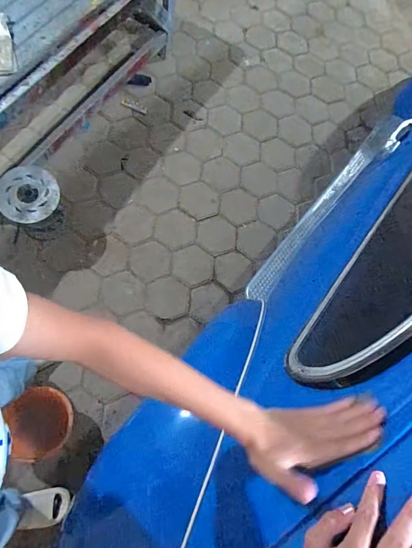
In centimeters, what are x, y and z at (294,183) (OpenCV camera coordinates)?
(45.2, -47.2, 180.4)

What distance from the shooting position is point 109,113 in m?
1.79

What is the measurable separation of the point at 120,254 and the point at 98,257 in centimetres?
10.7

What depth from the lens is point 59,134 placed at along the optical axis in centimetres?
162.5

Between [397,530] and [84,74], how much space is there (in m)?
2.20

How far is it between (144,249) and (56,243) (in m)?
0.41

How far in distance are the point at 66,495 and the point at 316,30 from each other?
2871 mm

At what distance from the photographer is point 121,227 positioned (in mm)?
1665

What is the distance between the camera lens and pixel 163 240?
1.67 metres

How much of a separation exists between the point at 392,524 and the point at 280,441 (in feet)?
0.45

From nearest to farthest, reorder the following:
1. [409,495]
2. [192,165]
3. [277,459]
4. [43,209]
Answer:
[409,495] → [277,459] → [43,209] → [192,165]

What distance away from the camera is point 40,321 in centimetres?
37.6

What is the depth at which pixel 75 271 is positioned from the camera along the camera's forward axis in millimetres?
1586

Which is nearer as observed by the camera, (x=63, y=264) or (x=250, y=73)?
(x=63, y=264)

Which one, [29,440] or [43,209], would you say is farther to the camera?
[43,209]

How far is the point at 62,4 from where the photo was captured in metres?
1.41

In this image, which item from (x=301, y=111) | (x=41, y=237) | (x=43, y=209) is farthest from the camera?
(x=301, y=111)

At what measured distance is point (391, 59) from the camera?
2188 millimetres

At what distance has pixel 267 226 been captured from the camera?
171.6 cm

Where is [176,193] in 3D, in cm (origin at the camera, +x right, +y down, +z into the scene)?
(-15.4, -41.4, 173.8)

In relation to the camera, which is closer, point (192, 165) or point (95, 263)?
point (95, 263)

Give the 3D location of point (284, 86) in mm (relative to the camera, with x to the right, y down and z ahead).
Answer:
(464, -1130, 2078)

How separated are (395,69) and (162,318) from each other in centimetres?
213.6
